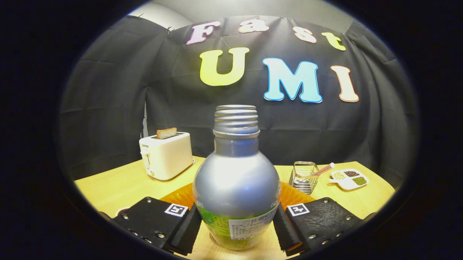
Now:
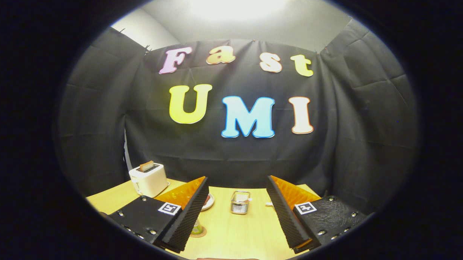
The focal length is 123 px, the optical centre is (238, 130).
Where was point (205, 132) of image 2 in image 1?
[243, 95]
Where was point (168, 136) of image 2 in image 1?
[197, 102]
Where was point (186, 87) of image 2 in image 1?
[219, 51]
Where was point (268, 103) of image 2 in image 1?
[312, 67]
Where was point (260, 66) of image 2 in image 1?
[295, 35]
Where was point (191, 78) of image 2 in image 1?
[223, 44]
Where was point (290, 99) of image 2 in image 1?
[332, 67]
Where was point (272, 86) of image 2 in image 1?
[311, 53]
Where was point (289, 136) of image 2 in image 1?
[337, 103]
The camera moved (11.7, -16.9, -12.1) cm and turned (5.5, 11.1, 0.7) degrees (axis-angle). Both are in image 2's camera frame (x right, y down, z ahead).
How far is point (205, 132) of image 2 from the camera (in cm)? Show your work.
In image 1: (243, 95)
Lens distortion: too large to triangulate
Depth by eye ≈ 76.6 cm
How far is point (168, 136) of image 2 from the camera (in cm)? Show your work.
In image 1: (197, 102)
Lens distortion: too large to triangulate
Depth by eye ≈ 76.7 cm
